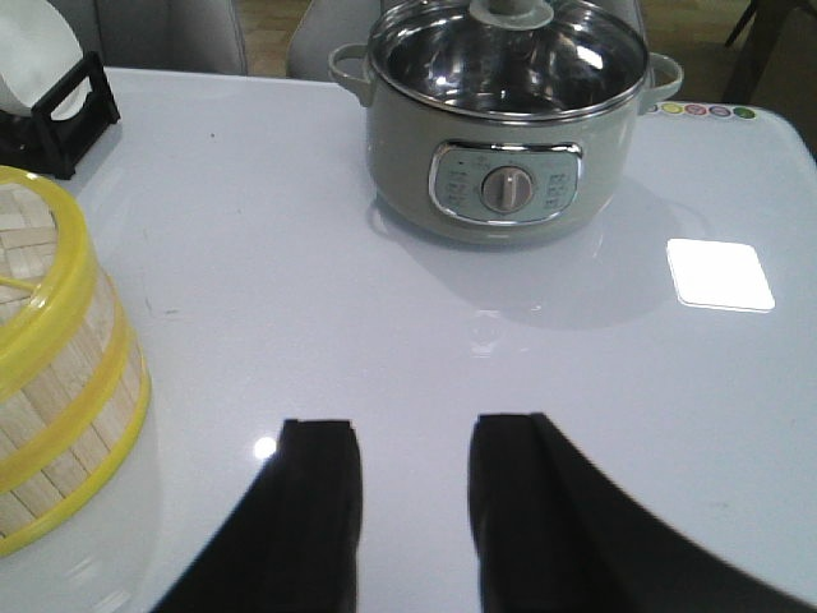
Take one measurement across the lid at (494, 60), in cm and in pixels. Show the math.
Physical span ≈ 23.3 cm
Edge pixels: (369, 60), (647, 60)
Span in the image = 647 - 369 = 278 px
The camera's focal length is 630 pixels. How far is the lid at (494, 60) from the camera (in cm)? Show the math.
Distance from the camera = focal length * physical span / span in the image = 630 * 23.3 / 278 = 52.8 cm
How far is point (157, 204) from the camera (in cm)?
61.7
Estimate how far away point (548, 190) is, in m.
0.504
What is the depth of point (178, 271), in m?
0.552
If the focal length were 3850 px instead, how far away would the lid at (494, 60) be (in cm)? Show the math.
Distance from the camera = focal length * physical span / span in the image = 3850 * 23.3 / 278 = 322.7 cm
